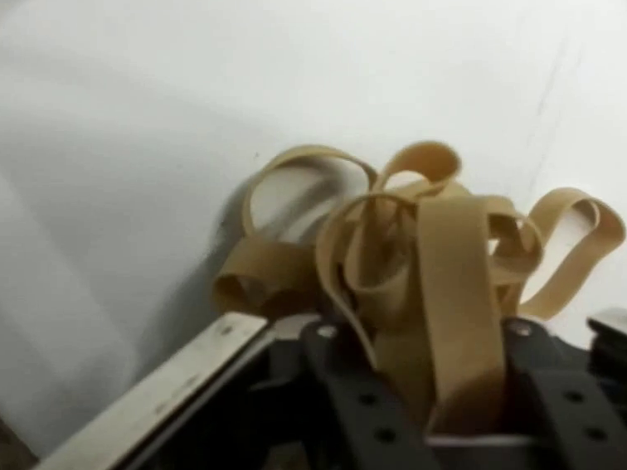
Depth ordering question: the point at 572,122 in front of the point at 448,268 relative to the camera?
nope
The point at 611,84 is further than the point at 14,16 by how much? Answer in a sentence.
From the viewpoint, the point at 611,84 is farther than the point at 14,16 by approximately 5.6 centimeters.
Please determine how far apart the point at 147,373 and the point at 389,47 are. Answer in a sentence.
The distance separating the point at 147,373 and the point at 389,47 is roughly 12.2 centimeters.
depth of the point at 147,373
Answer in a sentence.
The point at 147,373 lies at roughly 18.5 centimeters from the camera.
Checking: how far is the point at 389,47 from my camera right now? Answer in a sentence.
Along the camera's viewing axis, the point at 389,47 is 17.8 centimeters out.
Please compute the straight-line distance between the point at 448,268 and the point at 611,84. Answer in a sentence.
The real-world distance between the point at 448,268 and the point at 611,84 is approximately 12.0 centimeters.
